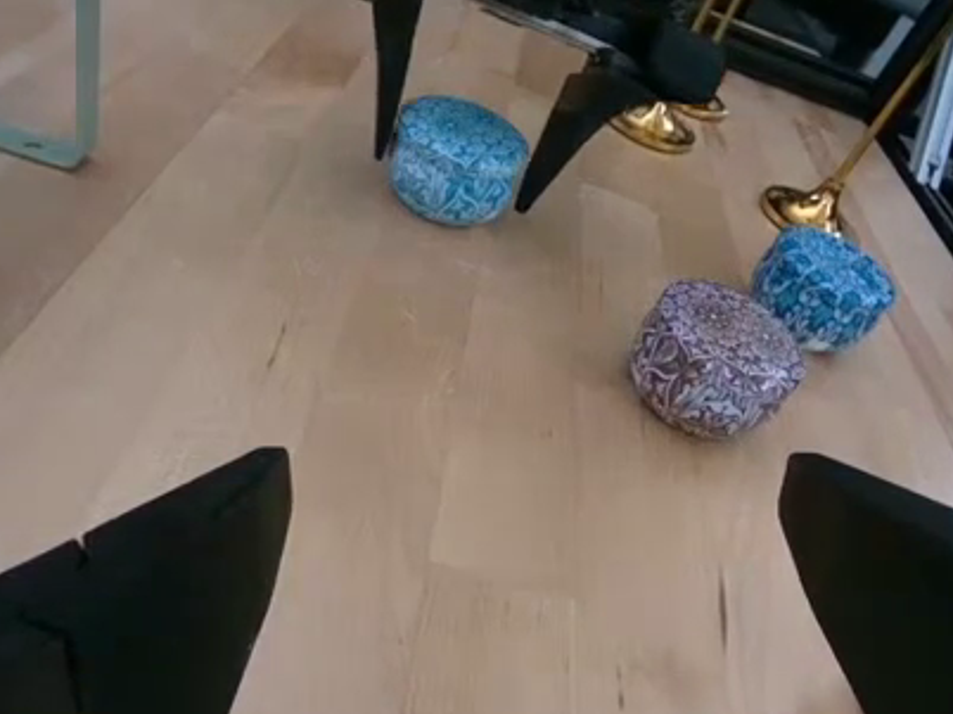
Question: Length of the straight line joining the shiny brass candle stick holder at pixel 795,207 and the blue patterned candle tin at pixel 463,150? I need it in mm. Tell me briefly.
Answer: Estimated: 261 mm.

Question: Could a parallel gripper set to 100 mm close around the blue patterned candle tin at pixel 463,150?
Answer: Yes

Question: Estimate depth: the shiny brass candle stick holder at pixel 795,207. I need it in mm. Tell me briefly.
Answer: Around 491 mm.

